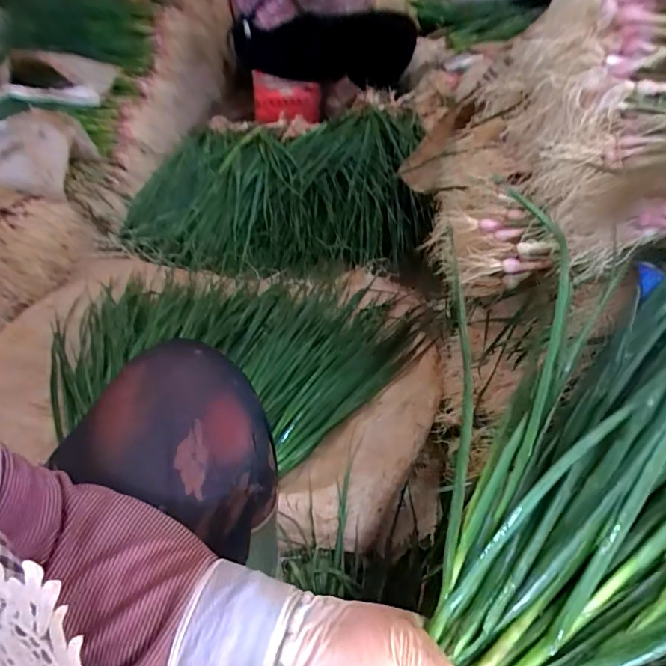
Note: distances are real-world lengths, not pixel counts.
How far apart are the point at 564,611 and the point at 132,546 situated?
0.846ft

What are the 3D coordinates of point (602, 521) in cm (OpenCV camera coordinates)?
(16.7, 11.7, 28.7)

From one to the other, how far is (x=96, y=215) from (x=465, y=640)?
4.033 ft

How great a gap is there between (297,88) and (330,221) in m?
0.741

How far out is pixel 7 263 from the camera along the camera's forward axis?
0.953m

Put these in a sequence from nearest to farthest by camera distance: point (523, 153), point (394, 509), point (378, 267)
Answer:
point (523, 153), point (394, 509), point (378, 267)

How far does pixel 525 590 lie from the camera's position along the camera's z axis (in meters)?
0.272

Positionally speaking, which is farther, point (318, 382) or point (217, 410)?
point (318, 382)

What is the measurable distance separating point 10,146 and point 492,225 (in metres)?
1.162

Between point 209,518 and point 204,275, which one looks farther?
point 204,275

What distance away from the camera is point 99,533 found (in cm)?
28.3

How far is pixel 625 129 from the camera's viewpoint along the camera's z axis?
410 mm

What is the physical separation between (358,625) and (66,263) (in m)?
1.081

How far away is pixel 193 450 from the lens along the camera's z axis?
0.337 metres

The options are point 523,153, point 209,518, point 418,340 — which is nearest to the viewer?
point 209,518

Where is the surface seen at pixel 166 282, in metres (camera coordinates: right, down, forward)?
(-0.383, -0.116, 1.067)

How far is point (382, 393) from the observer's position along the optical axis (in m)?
0.768

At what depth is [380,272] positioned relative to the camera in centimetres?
105.6

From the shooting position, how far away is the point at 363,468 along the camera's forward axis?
2.097 feet

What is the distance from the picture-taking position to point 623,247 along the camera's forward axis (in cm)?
37.5

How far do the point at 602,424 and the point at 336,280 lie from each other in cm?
78.2

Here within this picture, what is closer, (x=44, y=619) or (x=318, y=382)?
(x=44, y=619)

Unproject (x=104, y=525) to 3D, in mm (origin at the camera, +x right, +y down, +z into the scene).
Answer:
(-142, 120, 289)
